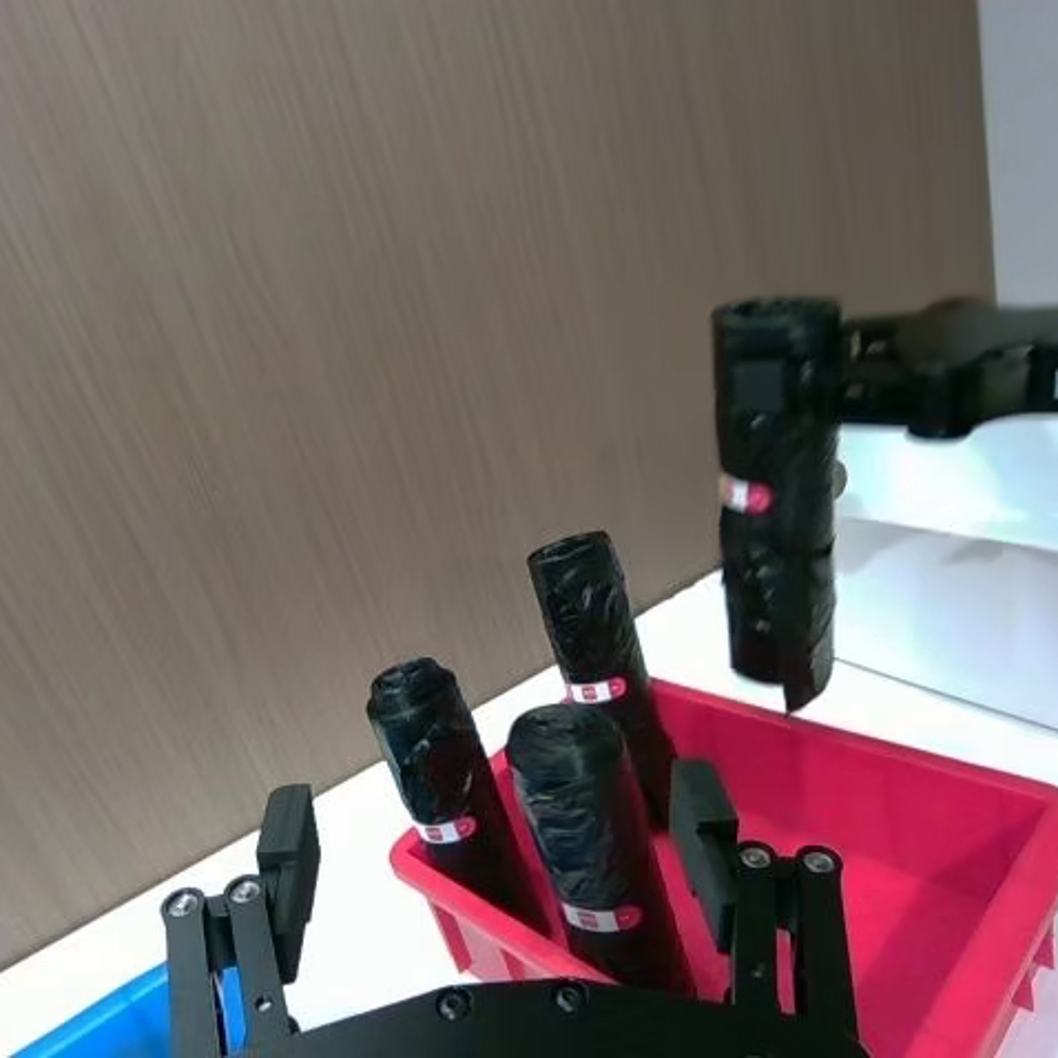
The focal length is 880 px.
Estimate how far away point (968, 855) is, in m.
0.354
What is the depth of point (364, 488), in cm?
58.1
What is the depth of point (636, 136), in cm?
62.4
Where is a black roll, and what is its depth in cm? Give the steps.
Position in the image: (583, 808)
Opposite edges: (547, 872), (648, 839)
Apparent size = sqrt((648 - 547)**2 + (872 - 839)**2) = 106 px
Real size ~ 3.7 cm
Depth = focal length * real size / apparent size = 880 * 3.7 / 106 = 30.7 cm
